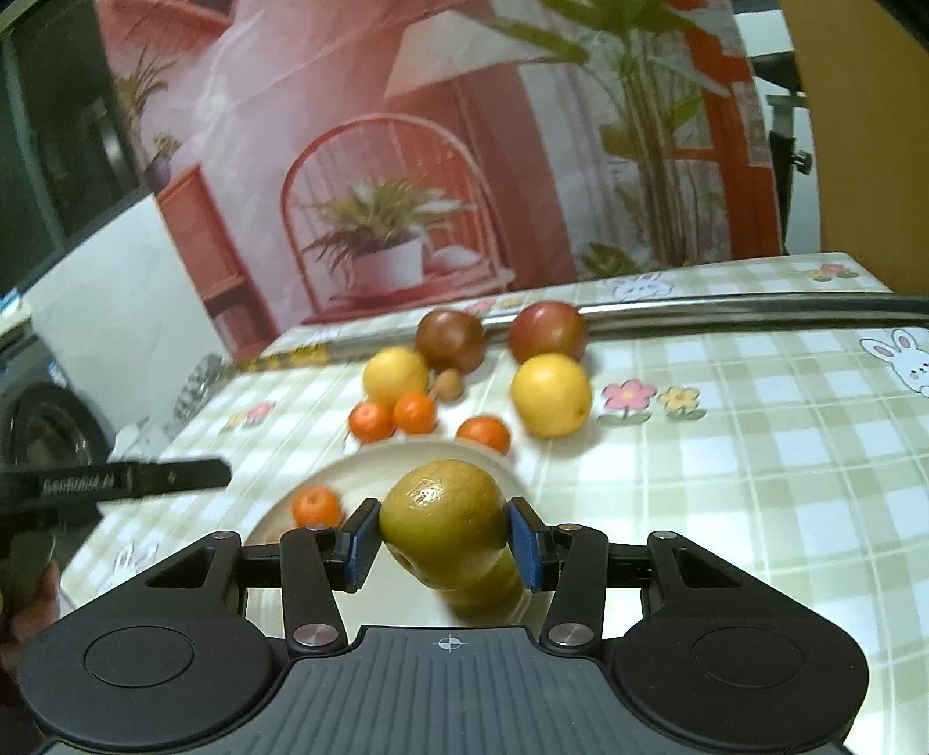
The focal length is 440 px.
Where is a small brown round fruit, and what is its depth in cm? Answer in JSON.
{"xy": [450, 337], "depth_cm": 38.9}
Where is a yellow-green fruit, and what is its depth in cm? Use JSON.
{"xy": [550, 389], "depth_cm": 27.8}
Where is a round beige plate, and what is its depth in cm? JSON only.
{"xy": [392, 599], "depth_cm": 22.9}
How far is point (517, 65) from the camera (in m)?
0.518
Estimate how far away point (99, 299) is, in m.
1.137
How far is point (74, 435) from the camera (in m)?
1.137
